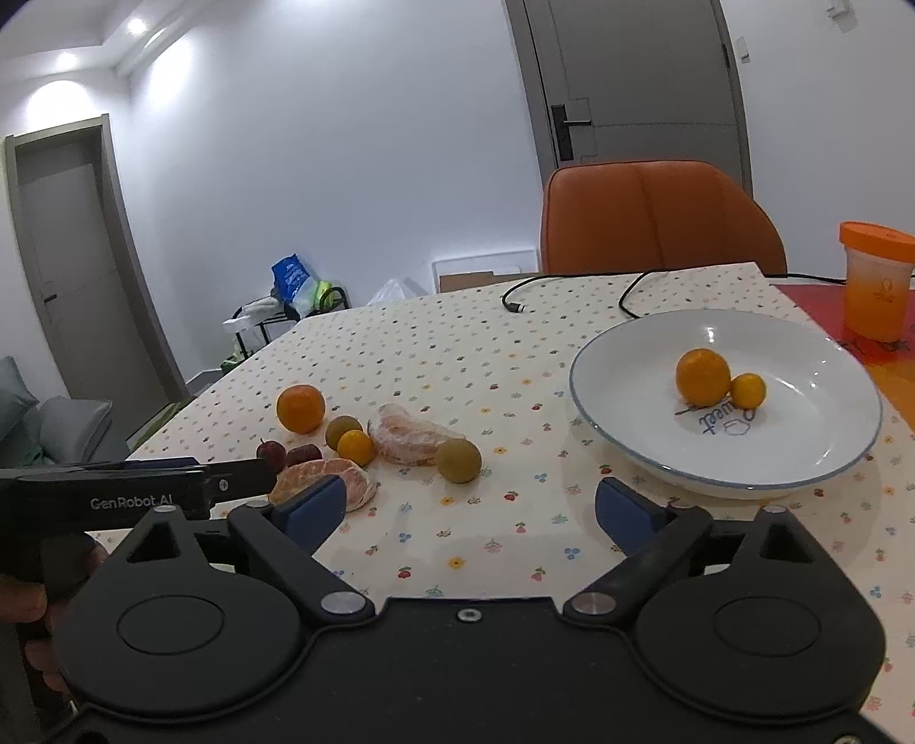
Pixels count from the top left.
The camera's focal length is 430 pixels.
Of the green fruit at (458,460) and the bigger orange at (300,404), the narrower object in reality is the green fruit.
In this picture, the white plate at (818,419) is positioned, with respect to the green fruit at (458,460), to the right.
If the robot picked up the bigger orange at (300,404), it would carry it to the white plate at (818,419) by moving it to the right in the frame.
